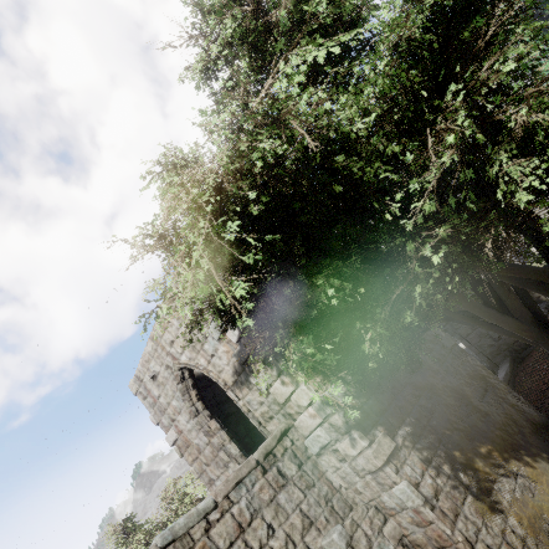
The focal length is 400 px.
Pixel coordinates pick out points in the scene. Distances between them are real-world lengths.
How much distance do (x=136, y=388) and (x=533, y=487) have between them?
10.8 m

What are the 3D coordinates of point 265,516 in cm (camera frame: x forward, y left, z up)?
(717, 20, -447)

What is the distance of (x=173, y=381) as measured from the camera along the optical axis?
11.2m

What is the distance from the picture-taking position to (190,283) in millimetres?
5162

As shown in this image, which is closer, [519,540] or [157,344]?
[519,540]

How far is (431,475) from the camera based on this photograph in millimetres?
8049

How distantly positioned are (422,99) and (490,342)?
14561mm

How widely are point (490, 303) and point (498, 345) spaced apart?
10.00m

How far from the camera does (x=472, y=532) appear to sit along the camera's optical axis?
7.48 meters

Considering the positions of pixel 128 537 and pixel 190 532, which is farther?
pixel 128 537

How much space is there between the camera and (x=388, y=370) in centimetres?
989

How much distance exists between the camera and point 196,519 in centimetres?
654

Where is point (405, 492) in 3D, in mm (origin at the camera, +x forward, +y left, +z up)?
(7480, -2381, -4059)

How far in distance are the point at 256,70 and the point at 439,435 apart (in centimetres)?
822

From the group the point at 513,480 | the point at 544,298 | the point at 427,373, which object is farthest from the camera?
the point at 544,298

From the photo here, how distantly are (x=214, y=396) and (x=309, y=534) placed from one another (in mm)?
6944

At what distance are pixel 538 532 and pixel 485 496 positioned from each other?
117 cm

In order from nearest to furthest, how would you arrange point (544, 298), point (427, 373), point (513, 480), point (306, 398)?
point (306, 398), point (513, 480), point (427, 373), point (544, 298)

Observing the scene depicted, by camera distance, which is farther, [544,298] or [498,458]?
[544,298]

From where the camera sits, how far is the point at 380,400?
29.5ft

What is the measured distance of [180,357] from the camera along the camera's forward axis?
1066 cm

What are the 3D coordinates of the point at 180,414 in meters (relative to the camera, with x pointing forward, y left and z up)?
(11.39, 2.82, -4.16)

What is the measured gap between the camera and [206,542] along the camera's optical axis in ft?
21.0
